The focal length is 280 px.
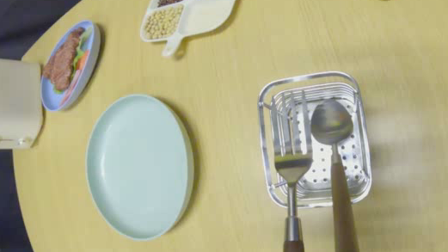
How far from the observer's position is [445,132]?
0.212 metres

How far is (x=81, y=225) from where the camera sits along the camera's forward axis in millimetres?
433

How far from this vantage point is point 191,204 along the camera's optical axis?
0.328 metres

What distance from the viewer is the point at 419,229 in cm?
20.4

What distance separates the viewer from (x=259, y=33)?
12.88 inches

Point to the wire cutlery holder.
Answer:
(315, 139)

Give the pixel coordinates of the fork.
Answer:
[293,224]

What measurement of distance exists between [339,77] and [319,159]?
0.104 metres

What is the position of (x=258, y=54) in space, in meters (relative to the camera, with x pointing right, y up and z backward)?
(0.036, 0.099, -0.322)

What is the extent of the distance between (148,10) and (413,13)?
383 millimetres

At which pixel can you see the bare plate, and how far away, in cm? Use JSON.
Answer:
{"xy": [139, 165], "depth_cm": 36.9}

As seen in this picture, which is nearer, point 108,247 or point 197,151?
point 197,151

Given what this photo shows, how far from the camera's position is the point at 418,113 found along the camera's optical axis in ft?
0.751

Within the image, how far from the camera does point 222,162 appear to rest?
317 mm

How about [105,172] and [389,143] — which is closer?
[389,143]

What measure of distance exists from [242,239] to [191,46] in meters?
0.294

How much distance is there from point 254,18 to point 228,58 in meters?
0.071

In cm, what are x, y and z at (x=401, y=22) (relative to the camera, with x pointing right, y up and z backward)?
(18.7, 15.2, -25.2)

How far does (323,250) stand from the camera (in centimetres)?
24.6

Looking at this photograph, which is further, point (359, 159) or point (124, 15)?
point (124, 15)
